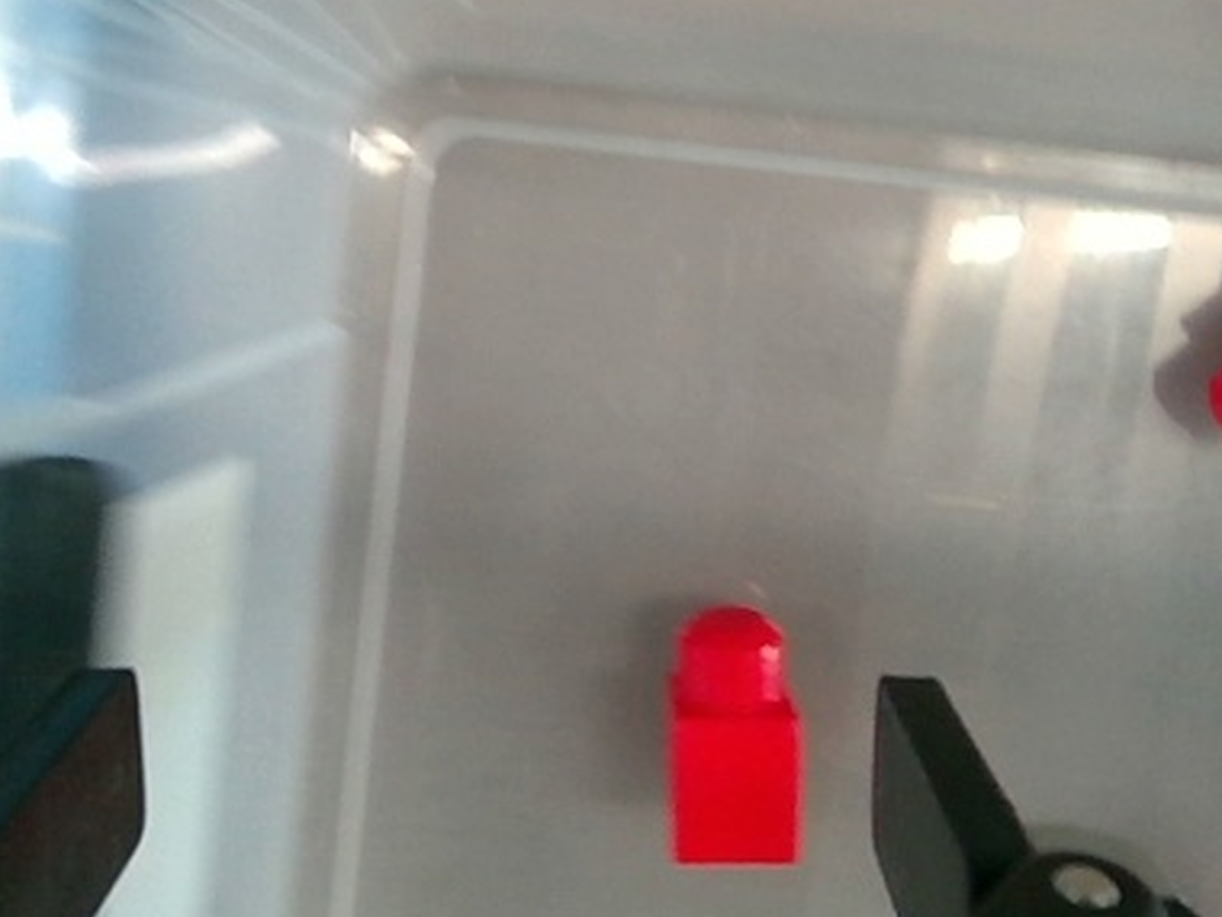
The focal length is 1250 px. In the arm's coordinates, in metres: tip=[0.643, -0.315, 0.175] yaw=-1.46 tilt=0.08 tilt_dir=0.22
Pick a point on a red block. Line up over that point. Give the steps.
Red block: pixel (734, 738)
Where the gripper would land: (555, 503)
Gap right in the image: about 0.044 m
Gap up in the image: about -0.052 m
Image right, in the arm's axes = (cos(yaw), sin(yaw)) = (cos(-1.46), sin(-1.46)) = (0.111, -0.994)
Image up, in the arm's axes = (-sin(yaw), cos(yaw)) = (0.994, 0.111)
Move = gap right * image right + gap up * image up = 0.044 * (0.111, -0.994) + (-0.052) * (0.994, 0.111) = (-0.047, -0.050) m
Goal = tip + move = (0.643, -0.315) + (-0.047, -0.050) = (0.596, -0.365) m
Length of the move = sqrt((-0.047)^2 + (-0.050)^2) = 0.069 m
Lined up before moving (within 0.02 m)? 0.069 >= 0.02, so no
